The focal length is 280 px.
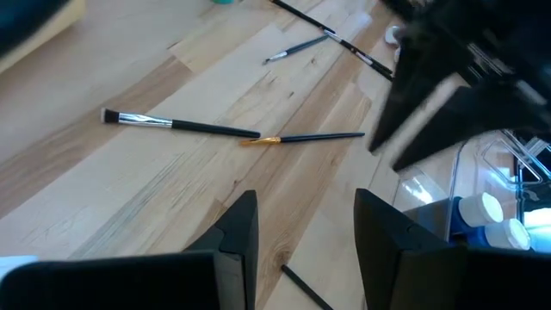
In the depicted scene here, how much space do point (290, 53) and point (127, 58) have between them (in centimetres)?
19.0

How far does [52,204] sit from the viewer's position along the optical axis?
181 millimetres

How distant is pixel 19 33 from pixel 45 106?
0.160ft

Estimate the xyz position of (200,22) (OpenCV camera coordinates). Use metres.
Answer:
(-0.085, -0.148, 0.305)

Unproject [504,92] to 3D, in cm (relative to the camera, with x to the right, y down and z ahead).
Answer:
(12.4, -3.6, 15.0)

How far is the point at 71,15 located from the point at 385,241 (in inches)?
10.70

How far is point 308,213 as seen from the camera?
27.2 centimetres

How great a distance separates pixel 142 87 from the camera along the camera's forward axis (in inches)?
9.58

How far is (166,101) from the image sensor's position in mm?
249

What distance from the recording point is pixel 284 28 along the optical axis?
370 millimetres

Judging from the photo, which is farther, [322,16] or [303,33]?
[322,16]

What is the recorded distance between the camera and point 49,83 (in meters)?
0.209

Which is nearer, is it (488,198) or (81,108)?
(81,108)

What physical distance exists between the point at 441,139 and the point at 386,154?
19.7cm

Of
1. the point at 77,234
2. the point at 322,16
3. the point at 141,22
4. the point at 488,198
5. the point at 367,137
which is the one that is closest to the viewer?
the point at 77,234

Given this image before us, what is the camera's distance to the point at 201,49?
0.291 m

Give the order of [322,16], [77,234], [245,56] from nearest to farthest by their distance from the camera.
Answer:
1. [77,234]
2. [245,56]
3. [322,16]

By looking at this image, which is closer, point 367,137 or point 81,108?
point 81,108

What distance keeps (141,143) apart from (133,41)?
10.5cm

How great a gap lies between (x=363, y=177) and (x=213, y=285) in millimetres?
310

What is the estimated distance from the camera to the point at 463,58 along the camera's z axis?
0.471 ft

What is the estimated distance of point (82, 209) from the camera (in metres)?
0.188

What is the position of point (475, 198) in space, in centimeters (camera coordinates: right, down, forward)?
(17.4, 3.6, 24.3)
